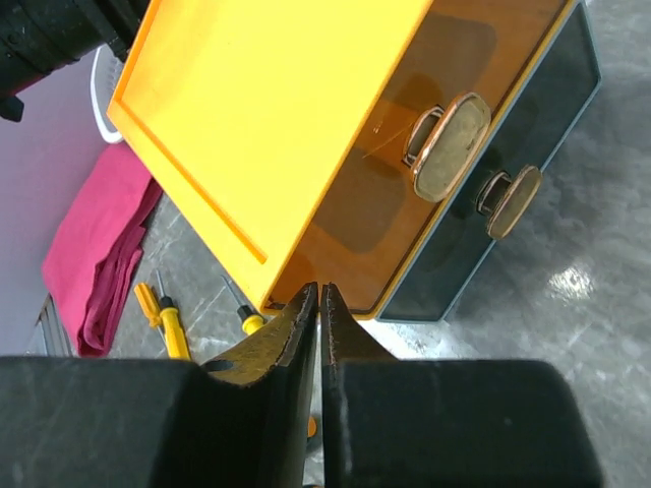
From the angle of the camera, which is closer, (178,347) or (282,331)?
(282,331)

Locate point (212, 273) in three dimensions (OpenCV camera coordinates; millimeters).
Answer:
(-128, 34, 421)

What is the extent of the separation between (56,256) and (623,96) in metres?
0.741

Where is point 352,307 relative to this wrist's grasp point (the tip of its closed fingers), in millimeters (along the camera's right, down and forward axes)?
(11, 0, -36)

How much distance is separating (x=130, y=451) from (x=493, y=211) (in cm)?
17.9

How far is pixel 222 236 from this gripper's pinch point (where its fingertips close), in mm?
46

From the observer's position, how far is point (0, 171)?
608 millimetres

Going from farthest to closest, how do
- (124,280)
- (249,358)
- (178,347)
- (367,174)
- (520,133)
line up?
(124,280)
(178,347)
(520,133)
(367,174)
(249,358)

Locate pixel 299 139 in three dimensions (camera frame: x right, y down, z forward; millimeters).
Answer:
(-12, -37, 144)

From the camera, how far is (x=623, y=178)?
200 millimetres

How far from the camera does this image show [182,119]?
0.671ft

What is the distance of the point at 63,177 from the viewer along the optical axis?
0.661 m

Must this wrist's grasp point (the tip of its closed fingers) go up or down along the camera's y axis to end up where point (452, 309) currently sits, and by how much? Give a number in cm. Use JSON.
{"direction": "down", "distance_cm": 2.3}

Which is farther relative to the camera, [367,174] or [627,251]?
[627,251]

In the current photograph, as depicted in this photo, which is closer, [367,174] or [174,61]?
[367,174]

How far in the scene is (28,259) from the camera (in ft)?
2.296

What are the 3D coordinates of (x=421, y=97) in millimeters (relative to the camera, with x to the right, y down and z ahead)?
(30, -49, 134)

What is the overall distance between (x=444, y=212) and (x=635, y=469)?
15.0cm

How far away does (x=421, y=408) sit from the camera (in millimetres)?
31

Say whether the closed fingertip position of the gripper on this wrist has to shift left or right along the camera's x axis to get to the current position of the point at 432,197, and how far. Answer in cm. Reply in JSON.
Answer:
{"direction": "right", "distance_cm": 4.3}

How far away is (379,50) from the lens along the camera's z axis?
0.126 metres

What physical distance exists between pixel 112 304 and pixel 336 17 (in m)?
0.526

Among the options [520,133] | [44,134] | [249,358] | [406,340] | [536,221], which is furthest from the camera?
[44,134]

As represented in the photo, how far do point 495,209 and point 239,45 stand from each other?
5.50 inches

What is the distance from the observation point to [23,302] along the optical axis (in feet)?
2.412

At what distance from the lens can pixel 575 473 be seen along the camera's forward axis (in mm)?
28

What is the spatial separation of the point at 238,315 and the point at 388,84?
30.2 cm
